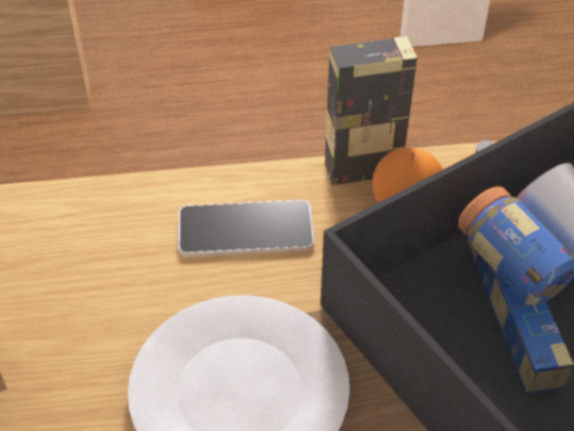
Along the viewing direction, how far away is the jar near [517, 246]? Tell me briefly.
Looks like 894 mm.
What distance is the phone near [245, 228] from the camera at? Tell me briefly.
Roughly 1050 mm.
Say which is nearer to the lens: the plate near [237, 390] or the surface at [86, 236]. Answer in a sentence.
The plate near [237, 390] is closer.
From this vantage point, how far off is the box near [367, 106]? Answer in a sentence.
It's roughly 1023 mm from the lens.
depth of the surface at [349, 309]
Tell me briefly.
927 mm or so.
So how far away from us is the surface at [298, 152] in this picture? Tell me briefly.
About 2242 mm.
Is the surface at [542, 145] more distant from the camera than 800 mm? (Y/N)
Y
